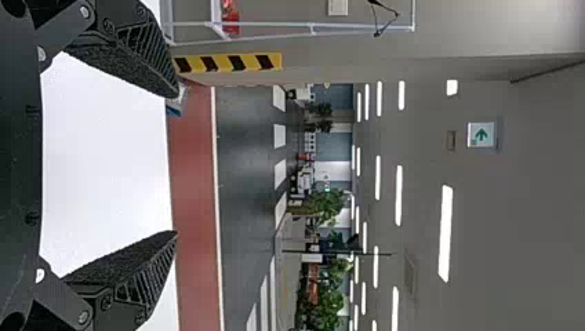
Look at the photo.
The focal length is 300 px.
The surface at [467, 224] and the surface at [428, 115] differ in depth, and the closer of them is the surface at [467, 224].
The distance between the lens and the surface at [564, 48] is 175 centimetres.
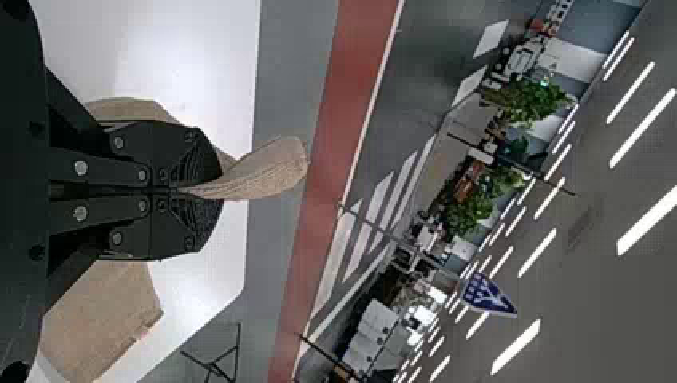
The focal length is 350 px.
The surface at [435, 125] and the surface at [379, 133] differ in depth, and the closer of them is the surface at [379, 133].
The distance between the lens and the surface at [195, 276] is 76 centimetres.
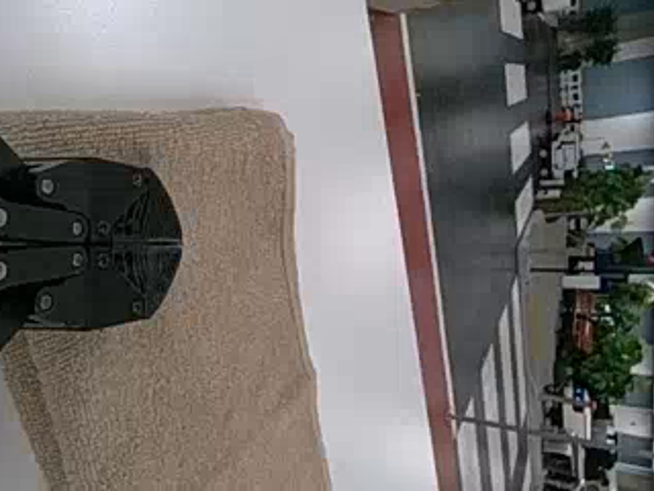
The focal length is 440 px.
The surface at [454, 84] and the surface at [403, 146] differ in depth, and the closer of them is the surface at [403, 146].
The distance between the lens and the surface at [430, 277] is 316 centimetres.
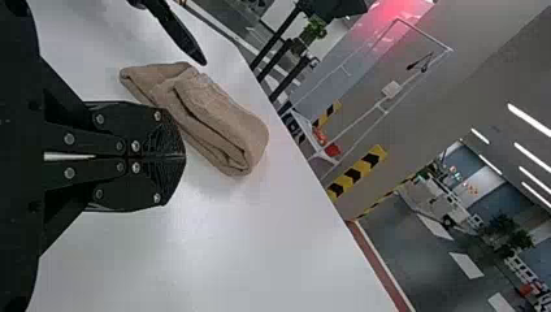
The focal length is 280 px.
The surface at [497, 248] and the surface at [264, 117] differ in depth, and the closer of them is the surface at [264, 117].
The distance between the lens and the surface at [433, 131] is 227 centimetres.
